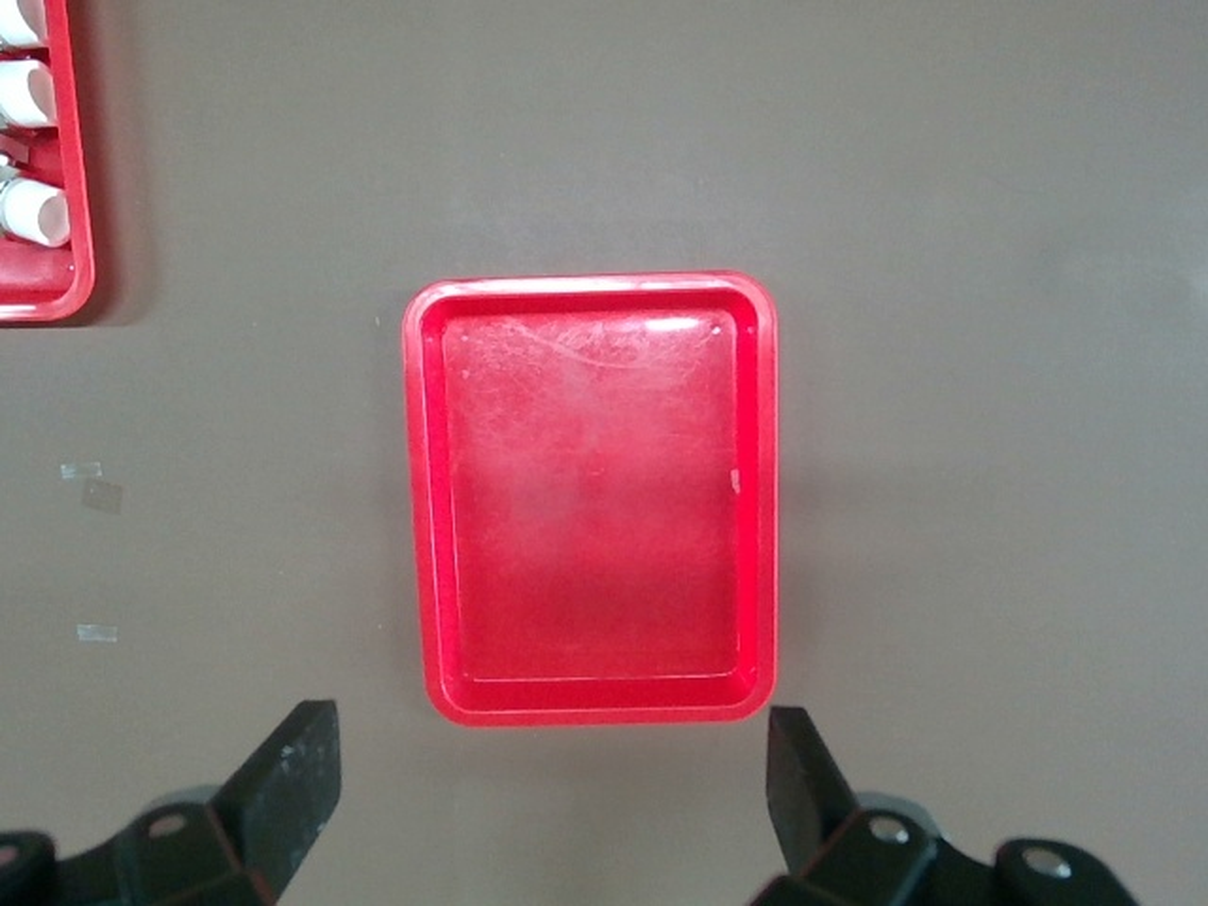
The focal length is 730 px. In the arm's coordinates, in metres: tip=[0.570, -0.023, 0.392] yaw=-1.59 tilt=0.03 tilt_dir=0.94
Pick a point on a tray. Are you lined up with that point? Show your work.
Tray: at (584, 510)
Going straight down, the gripper lands at: (601, 482)
Gap right in the image ≈ -0.013 m
Gap up in the image ≈ -0.021 m
Image right, in the arm's axes = (cos(yaw), sin(yaw)) = (cos(-1.59), sin(-1.59)) = (-0.019, -1.000)
Image up, in the arm's axes = (-sin(yaw), cos(yaw)) = (1.000, -0.019)
Move = gap right × image right + gap up × image up = -0.013 × (-0.019, -1.000) + (-0.021) × (1.000, -0.019) = (-0.021, 0.013) m
New position = tip + move = (0.570, -0.023) + (-0.021, 0.013) = (0.549, -0.010) m
Length of the move = √((-0.021)² + 0.013²) = 0.025 m
Lined up (within 0.02 m)? 0.025 ≥ 0.02, so no
